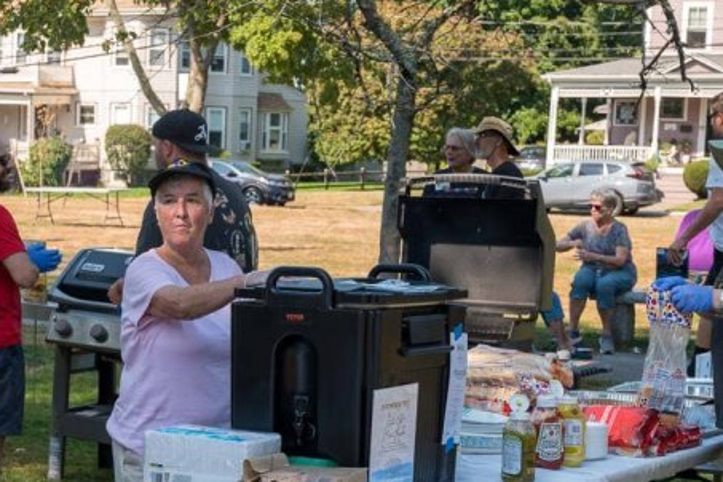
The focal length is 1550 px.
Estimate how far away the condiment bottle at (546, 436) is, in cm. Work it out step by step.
Edges: (546, 395), (550, 469)
Physical span ≈ 21.8 cm
Apparent span = √((550 − 546)² + (469 − 395)²) = 74 px
Depth = focal length × physical span / apparent span = 1550 × 21.8 / 74 = 456.6 cm
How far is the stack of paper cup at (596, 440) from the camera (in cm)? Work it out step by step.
Edges: (597, 421), (596, 460)
Physical span ≈ 12.1 cm
Apparent span = √((597 − 596)² + (460 − 421)²) = 39 px
Depth = focal length × physical span / apparent span = 1550 × 12.1 / 39 = 480.9 cm
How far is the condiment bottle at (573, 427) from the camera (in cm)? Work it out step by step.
Edges: (569, 396), (576, 467)
Physical span ≈ 21.5 cm
Apparent span = √((576 − 569)² + (467 − 396)²) = 71 px
Depth = focal length × physical span / apparent span = 1550 × 21.5 / 71 = 469.4 cm
